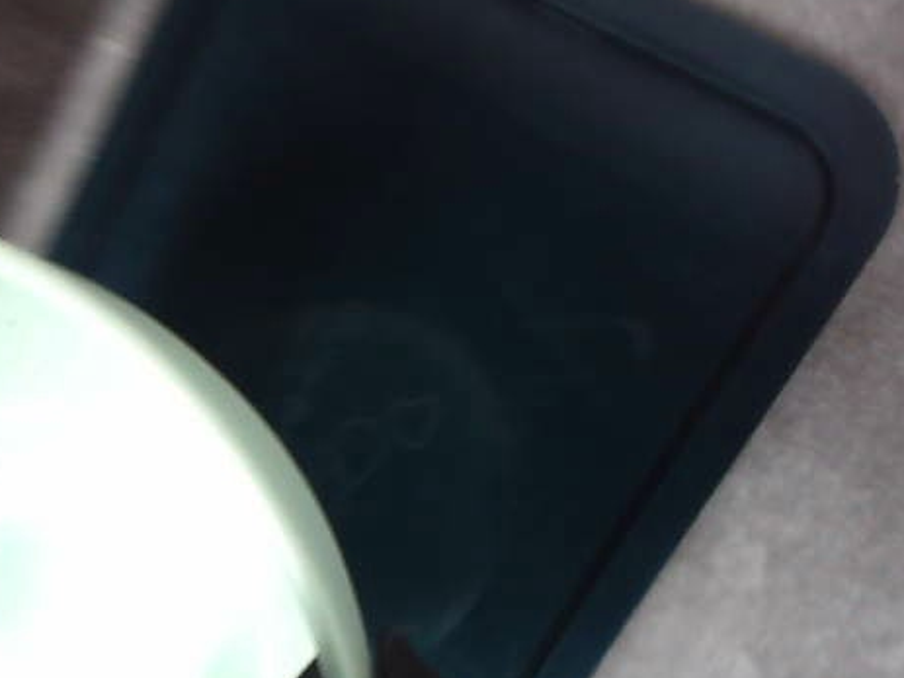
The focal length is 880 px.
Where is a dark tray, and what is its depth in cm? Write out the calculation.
Pixel: (512, 243)
Edges: (146, 61), (735, 453)
Apparent size = √((735 − 146)² + (453 − 61)²) = 708 px
Physical size ≈ 15.9 cm
Depth = focal length × physical size / apparent size = 880 × 15.9 / 708 = 19.8 cm
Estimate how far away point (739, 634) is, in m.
0.194
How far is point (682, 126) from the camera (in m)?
0.183
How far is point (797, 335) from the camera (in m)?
0.182
